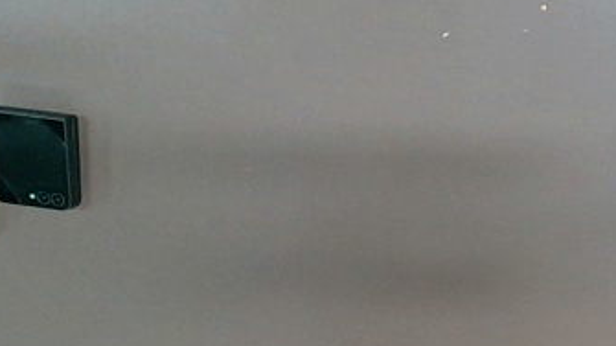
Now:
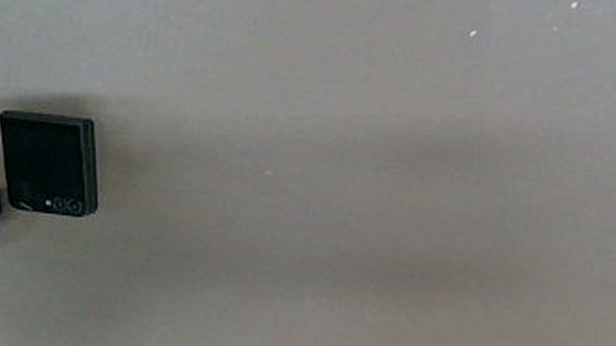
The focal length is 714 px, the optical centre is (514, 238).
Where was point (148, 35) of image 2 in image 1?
[130, 34]
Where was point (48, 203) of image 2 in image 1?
[32, 196]
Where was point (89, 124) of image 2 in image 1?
[73, 119]
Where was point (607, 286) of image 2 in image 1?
[577, 284]
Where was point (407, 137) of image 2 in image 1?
[381, 135]
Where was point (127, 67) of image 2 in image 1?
[110, 64]
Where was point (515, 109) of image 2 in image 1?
[487, 109]
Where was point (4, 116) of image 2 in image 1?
out of view
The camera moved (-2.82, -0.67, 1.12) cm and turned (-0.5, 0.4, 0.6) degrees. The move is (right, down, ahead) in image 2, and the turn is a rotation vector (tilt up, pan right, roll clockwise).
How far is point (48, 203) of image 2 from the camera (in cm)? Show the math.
In image 1: (32, 196)
Lens distortion: small
With the camera's turn undone = (32, 196) rotated by (0.5, -0.4, -0.6) degrees = (24, 195)
Disparity in x = 24 - 48 = -24 px
Pixels from centre = 24 - 514 = -490 px
Depth = (focal length × move right - pixels from centre × move ahead) / disparity = (714 × (-2.82) - (-490) × 1.12) / (-24) = (-2013.48 - (-548.8)) / (-24) = -1464.68 / (-24) = 61.0 cm
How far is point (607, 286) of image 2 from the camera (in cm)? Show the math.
In image 1: (577, 284)
Lens distortion: small
With the camera's turn undone = (577, 284) rotated by (0.5, -0.4, -0.6) degrees = (572, 277)
Disparity in x = 572 - 607 = -35 px
Pixels from centre = 572 - 514 = 58 px
Depth = (focal length × move right - pixels from centre × move ahead) / disparity = (714 × (-2.82) - 58 × 1.12) / (-35) = (-2013.48 - 64.96) / (-35) = -2078.44 / (-35) = 59.4 cm
